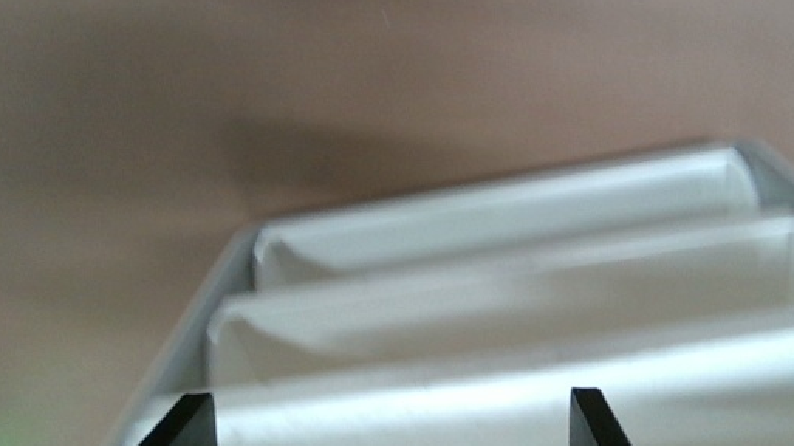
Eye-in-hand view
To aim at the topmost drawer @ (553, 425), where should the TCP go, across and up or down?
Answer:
Right by 49 millimeters, down by 21 millimeters.
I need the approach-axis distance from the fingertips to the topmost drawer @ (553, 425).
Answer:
27 millimeters.
